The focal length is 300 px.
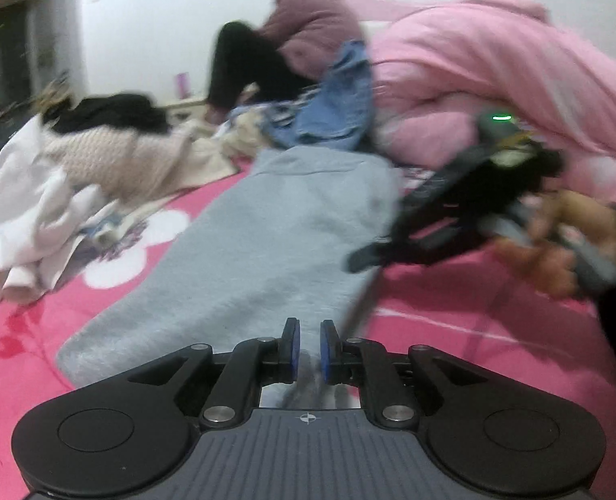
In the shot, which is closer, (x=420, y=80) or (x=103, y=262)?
(x=103, y=262)

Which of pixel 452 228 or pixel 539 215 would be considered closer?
pixel 539 215

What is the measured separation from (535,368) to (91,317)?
1.371 feet

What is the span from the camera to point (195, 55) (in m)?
1.379

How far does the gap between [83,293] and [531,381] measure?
45.5cm

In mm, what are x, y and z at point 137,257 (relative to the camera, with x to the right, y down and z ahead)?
(-212, 8, 335)

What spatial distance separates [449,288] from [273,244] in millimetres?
174

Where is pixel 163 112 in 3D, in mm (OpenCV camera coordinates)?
(-268, -256, 477)

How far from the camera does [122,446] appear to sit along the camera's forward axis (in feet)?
0.140

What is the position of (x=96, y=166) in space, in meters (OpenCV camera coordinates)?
(-0.321, -0.129, 0.368)

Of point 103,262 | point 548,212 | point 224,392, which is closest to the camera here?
point 224,392

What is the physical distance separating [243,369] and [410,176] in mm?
476

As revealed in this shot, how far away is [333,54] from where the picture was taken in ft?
2.594

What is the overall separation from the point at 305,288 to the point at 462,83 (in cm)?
45.1

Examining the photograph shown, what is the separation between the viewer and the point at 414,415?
5.6cm

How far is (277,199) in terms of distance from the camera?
368 millimetres

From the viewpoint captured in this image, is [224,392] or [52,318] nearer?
[224,392]

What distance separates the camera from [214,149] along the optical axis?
22.11 inches

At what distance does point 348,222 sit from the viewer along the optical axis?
0.310 m

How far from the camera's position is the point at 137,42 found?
4.172ft

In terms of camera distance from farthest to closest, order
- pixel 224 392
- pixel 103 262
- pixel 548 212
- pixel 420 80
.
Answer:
pixel 420 80, pixel 103 262, pixel 548 212, pixel 224 392

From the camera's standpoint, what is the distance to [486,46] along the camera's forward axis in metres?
0.348

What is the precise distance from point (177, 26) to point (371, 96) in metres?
1.580
